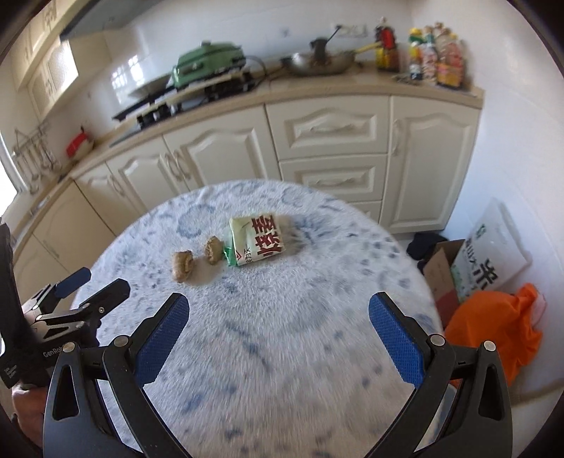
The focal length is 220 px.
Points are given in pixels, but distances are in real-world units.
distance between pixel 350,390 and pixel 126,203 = 123.0 cm
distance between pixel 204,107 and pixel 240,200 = 49.1 cm
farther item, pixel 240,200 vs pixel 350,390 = Pixel 240,200
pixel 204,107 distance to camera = 61.6 cm
